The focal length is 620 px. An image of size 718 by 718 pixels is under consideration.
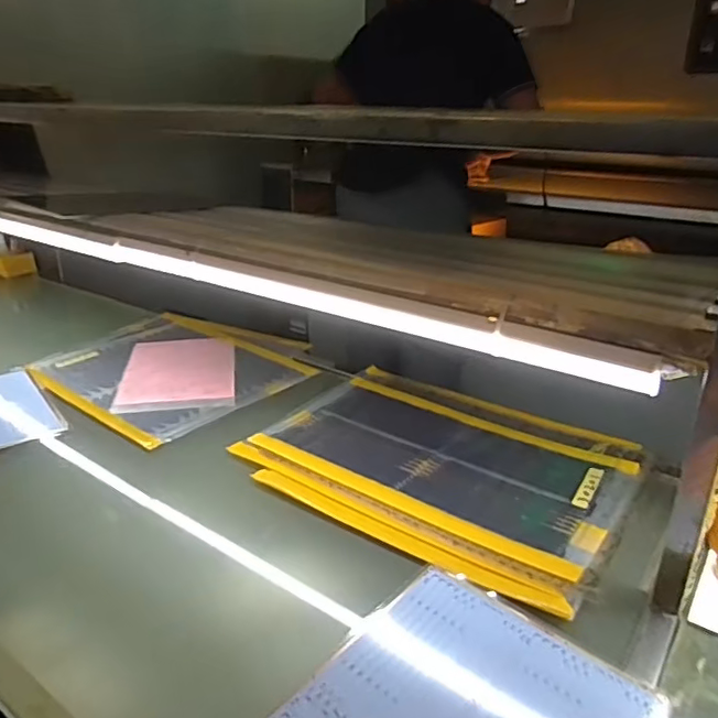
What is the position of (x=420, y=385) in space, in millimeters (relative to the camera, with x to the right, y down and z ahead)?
(120, 53, 1217)

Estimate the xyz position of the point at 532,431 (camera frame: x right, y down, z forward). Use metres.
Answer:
(0.306, 0.127, 1.093)

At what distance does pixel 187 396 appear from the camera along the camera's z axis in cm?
118.3

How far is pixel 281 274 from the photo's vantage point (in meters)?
0.908

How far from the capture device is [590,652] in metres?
0.639

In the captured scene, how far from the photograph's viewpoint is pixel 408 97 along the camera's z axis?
1983 mm

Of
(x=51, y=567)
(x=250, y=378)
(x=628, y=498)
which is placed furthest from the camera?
(x=250, y=378)

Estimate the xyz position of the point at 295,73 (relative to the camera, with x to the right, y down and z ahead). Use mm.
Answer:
(-262, -1184, 2567)

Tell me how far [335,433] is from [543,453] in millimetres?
344

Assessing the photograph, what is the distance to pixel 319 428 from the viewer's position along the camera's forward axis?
3.478 feet

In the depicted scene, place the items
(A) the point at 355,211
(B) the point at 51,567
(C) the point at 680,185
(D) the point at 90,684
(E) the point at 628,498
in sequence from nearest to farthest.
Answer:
1. (D) the point at 90,684
2. (B) the point at 51,567
3. (E) the point at 628,498
4. (C) the point at 680,185
5. (A) the point at 355,211

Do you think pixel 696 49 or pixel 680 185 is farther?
pixel 696 49

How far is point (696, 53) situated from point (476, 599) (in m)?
2.286

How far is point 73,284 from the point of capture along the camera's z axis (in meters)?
2.146

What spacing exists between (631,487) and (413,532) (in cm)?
35.2

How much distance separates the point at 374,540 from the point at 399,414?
1.272ft

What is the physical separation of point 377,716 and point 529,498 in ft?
1.393

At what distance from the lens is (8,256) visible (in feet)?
6.713

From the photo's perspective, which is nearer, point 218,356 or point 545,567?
point 545,567

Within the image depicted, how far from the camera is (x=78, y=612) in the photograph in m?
0.699

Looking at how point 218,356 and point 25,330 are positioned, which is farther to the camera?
point 25,330

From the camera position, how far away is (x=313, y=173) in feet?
7.998

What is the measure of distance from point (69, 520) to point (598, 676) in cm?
69.3
